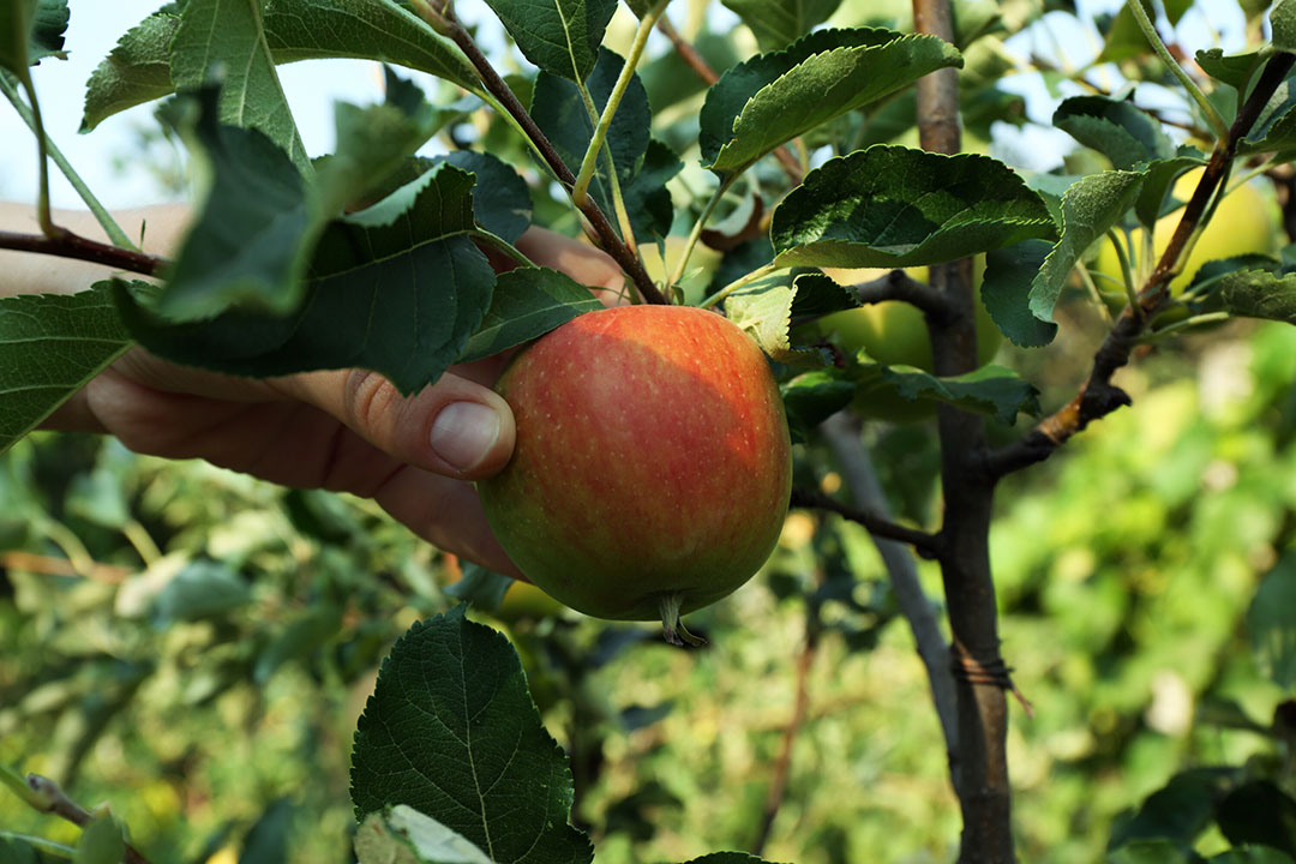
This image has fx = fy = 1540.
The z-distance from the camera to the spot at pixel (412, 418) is 15.5 inches.
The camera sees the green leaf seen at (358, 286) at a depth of 12.4 inches.
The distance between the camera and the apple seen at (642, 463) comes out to 13.8 inches.
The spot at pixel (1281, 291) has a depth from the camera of 14.4 inches.
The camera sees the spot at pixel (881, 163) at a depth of 14.0 inches.
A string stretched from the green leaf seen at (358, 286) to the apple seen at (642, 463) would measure 3.1 inches.
